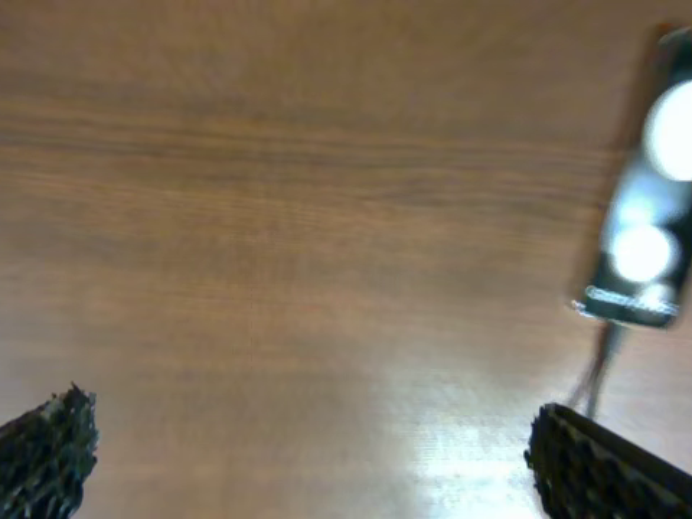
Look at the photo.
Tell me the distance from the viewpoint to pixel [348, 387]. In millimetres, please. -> 276 millimetres
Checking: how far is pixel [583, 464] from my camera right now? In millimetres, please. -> 83 millimetres
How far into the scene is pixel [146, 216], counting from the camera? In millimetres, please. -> 234 millimetres
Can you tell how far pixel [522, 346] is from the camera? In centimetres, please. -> 29.3 centimetres
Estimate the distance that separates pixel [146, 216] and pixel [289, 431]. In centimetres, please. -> 14.7 centimetres
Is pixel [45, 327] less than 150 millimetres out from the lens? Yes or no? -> No
